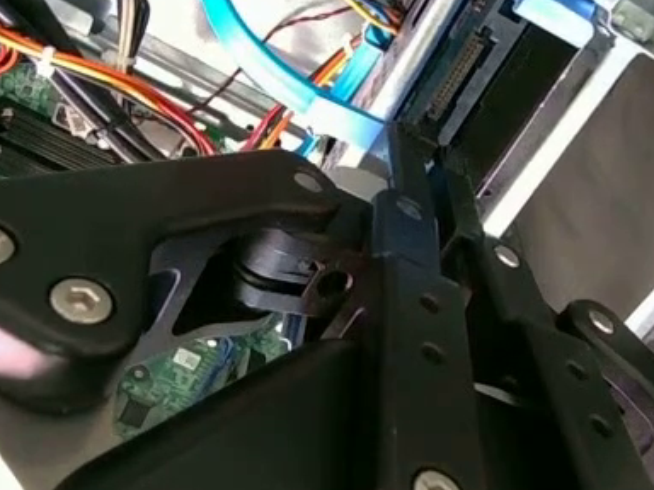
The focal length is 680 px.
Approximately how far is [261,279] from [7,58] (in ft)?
0.703

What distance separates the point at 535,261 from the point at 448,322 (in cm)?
20.0

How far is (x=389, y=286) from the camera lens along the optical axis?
0.095m

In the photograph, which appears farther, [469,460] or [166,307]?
[166,307]

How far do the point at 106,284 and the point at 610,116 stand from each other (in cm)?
24.2

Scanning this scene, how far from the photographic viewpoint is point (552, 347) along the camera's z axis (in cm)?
9.7

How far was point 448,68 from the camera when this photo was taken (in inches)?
5.99

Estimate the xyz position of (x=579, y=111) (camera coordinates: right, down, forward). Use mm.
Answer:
(58, -31, 150)

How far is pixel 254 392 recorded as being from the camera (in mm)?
77

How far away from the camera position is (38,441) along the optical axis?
7.0cm

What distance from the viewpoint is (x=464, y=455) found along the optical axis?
0.235 ft

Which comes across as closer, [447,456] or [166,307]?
[447,456]

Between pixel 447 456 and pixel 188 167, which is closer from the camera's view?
pixel 447 456

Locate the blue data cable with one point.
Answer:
(271, 63)

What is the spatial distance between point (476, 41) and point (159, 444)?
114mm

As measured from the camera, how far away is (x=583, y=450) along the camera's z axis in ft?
0.257

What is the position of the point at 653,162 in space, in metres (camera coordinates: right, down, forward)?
(0.110, -0.028, 0.219)

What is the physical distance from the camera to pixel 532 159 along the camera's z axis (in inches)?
6.17
